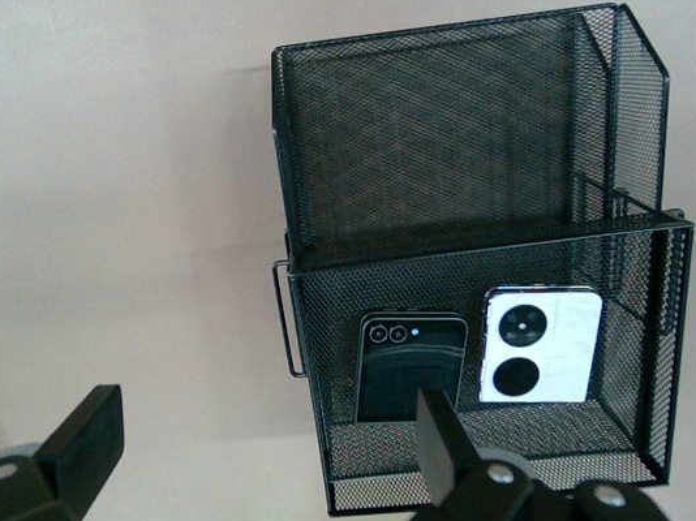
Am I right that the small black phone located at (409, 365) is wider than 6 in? no
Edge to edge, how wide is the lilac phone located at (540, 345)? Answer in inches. 3.1 in
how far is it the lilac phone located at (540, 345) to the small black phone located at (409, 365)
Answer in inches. 3.5 in
